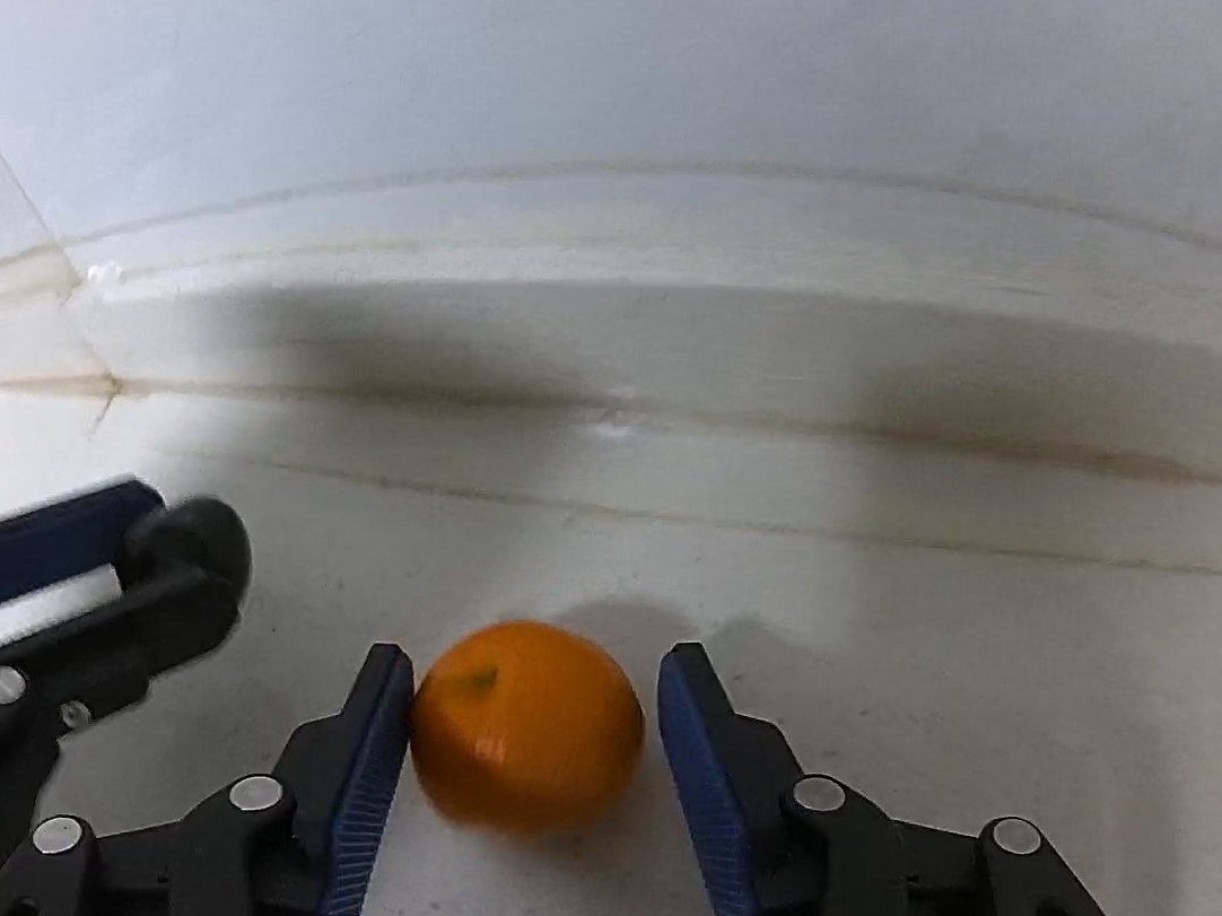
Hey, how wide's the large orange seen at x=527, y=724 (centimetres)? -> 3.6 cm
